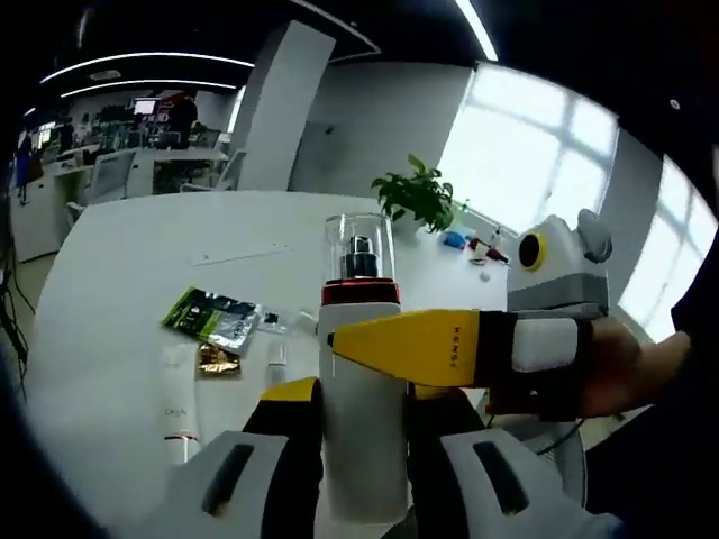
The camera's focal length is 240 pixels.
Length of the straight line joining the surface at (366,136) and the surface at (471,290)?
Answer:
277.4cm
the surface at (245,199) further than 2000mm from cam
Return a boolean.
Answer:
false
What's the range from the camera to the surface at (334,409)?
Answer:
8.9cm
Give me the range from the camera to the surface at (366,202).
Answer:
153.3cm
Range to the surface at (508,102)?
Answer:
171.1cm
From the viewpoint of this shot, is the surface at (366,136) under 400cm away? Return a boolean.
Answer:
true
